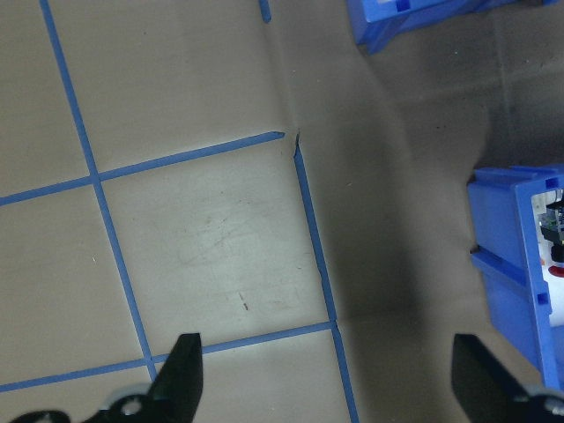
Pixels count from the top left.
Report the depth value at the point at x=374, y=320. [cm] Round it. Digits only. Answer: 49
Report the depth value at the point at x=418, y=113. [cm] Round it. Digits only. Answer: 45
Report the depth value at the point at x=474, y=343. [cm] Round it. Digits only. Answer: 13
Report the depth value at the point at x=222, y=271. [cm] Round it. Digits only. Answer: 49
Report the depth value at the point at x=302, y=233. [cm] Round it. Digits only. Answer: 48
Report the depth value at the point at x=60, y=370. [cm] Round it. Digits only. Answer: 52
